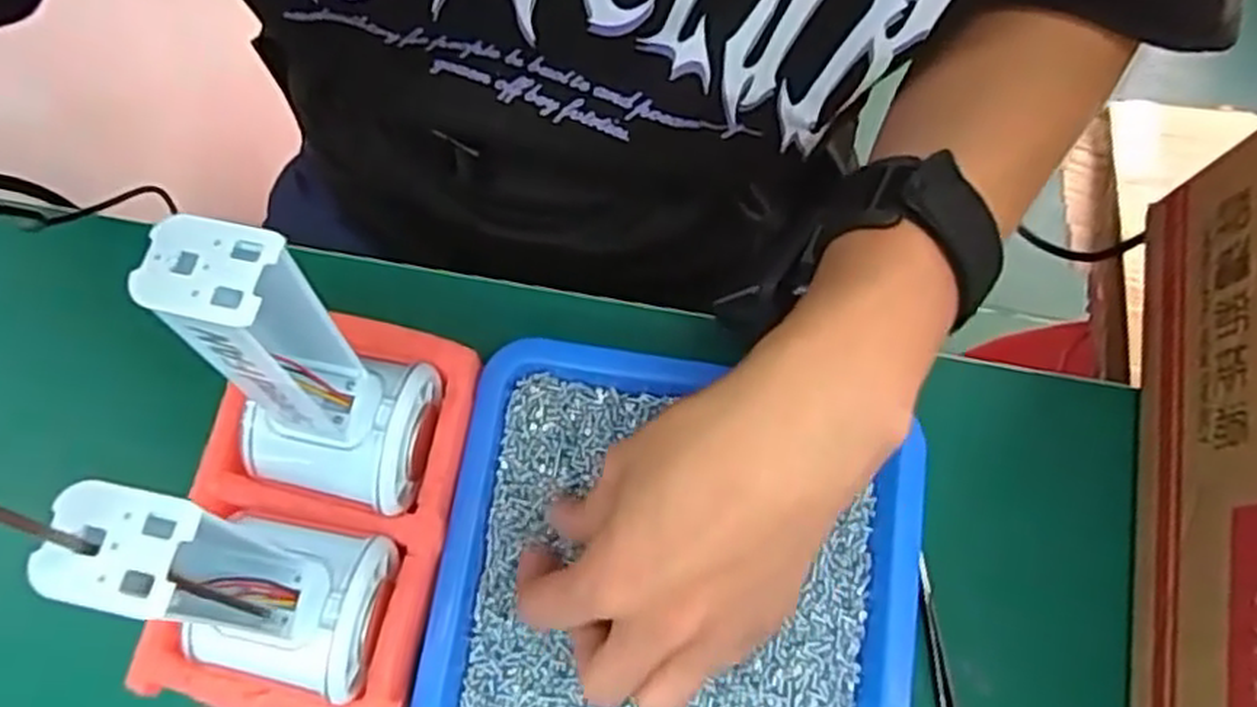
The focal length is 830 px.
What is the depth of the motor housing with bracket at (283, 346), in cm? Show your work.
Opposite edges: (146, 249), (418, 485)
Actual size ≈ 10.9 cm
Apparent size = √((418 - 146)² + (485 - 249)²) = 360 px
Depth = focal length · actual size / apparent size = 830 · 10.9 / 360 = 25.1 cm
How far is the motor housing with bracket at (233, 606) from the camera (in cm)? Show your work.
Opposite edges: (29, 553), (369, 656)
Actual size ≈ 10.1 cm
Apparent size = √((369 - 29)² + (656 - 553)²) = 355 px
Depth = focal length · actual size / apparent size = 830 · 10.1 / 355 = 23.6 cm
